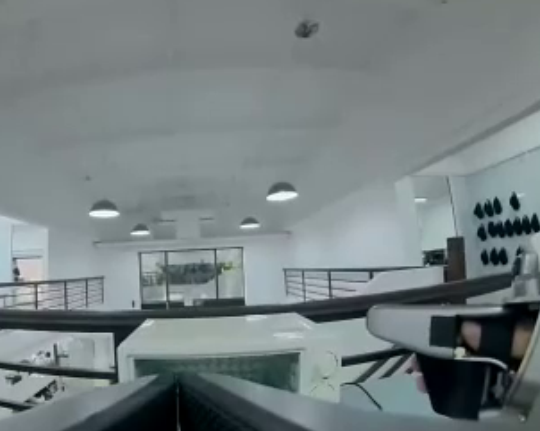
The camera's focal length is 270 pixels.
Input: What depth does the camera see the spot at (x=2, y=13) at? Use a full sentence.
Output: In camera coordinates, the spot at (x=2, y=13) has a depth of 128.8 cm.
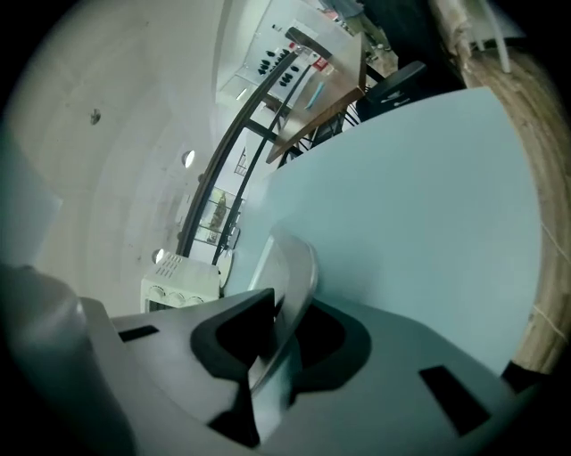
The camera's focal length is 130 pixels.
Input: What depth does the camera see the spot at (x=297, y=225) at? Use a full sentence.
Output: In camera coordinates, the spot at (x=297, y=225) has a depth of 18.4 cm.
